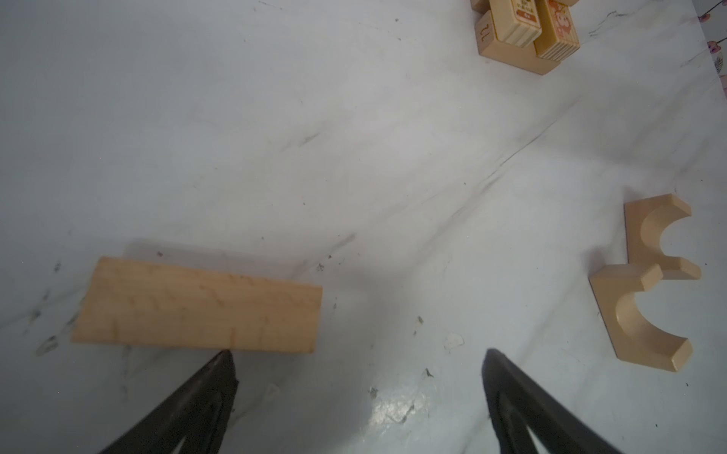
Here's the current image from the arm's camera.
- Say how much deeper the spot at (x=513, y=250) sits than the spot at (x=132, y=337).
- 8.7 centimeters
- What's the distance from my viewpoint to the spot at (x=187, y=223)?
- 10.6 centimeters
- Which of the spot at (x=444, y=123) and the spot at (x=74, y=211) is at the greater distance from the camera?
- the spot at (x=444, y=123)
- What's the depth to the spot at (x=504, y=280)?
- 16.2 centimeters
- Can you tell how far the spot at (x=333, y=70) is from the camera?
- 14.5 centimeters
